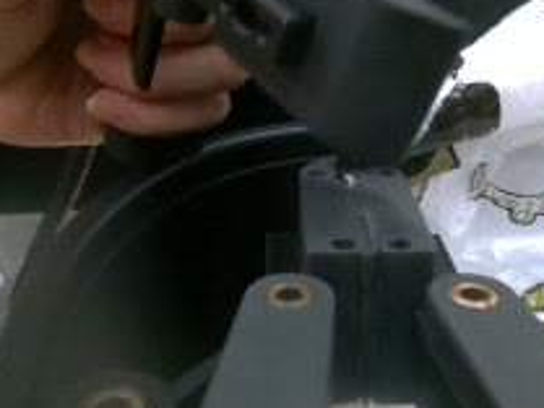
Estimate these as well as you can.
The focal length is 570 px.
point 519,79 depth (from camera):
12.7 cm
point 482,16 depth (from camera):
13.2 cm
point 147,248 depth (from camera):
20.3 cm
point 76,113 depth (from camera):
21.2 cm
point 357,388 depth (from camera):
8.7 cm
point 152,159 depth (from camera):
20.8 cm
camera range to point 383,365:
8.6 cm
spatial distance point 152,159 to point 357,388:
14.1 cm
